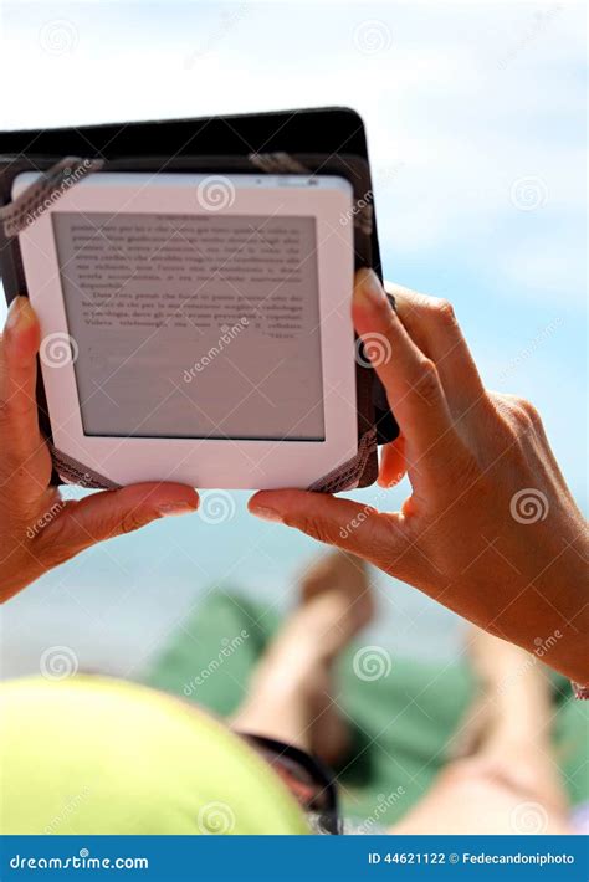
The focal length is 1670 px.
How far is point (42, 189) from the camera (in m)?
0.539
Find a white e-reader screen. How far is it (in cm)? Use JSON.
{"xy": [194, 323], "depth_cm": 56.0}
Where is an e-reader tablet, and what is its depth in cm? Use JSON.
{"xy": [196, 324], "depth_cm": 56.0}
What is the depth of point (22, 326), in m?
0.563
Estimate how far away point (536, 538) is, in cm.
58.6
